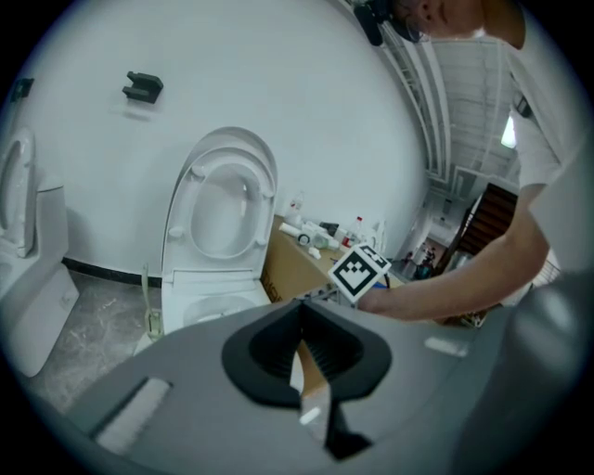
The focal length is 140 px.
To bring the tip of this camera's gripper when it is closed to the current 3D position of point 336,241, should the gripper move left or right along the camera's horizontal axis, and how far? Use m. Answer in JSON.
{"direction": "right", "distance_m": 0.205}

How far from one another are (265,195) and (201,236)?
0.906 ft

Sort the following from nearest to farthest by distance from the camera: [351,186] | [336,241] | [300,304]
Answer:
[300,304] → [336,241] → [351,186]

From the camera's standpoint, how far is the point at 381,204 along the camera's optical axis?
5.337 ft

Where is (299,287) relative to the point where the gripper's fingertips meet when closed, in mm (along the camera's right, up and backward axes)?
(-3, -131, -358)

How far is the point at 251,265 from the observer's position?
0.57 metres

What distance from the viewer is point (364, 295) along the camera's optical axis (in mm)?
207

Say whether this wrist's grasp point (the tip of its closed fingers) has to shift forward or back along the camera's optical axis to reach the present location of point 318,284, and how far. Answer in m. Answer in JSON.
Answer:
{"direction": "forward", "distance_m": 0.304}

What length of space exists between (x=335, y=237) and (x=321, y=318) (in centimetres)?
86.8

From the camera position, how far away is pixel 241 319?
7.4 cm

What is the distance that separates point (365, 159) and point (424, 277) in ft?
11.69

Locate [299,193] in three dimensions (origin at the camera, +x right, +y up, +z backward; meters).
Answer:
(0.008, 0.245, -0.813)

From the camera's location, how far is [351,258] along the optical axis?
0.697 ft

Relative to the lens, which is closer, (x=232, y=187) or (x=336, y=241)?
(x=232, y=187)

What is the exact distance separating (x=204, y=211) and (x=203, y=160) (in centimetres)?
17.0

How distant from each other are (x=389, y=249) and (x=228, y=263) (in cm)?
293.1

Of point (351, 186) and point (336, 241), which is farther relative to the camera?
point (351, 186)

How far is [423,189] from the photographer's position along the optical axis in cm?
256.1

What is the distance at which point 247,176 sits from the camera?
498 millimetres

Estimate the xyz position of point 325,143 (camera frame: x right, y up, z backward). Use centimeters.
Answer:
(19.2, 64.4, -87.5)

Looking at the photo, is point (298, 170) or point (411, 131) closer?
point (298, 170)

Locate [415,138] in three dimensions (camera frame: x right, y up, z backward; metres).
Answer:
(1.837, 1.503, -1.542)

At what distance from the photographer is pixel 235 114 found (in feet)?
1.78

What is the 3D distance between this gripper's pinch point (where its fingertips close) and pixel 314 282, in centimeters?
33.6

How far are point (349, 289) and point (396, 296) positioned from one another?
8.0cm

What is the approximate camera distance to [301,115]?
70.9 centimetres

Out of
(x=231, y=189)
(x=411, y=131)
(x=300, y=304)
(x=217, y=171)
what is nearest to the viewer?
(x=300, y=304)
